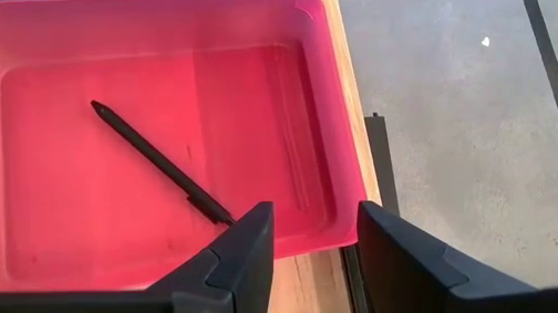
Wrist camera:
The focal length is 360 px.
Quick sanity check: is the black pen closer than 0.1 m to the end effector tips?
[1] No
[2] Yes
[1] No
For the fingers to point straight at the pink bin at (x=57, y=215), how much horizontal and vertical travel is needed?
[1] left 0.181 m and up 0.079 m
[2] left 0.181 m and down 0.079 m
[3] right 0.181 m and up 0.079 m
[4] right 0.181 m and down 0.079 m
[2] left 0.181 m and down 0.079 m
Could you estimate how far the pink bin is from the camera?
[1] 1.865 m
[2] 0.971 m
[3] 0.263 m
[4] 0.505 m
[3] 0.263 m
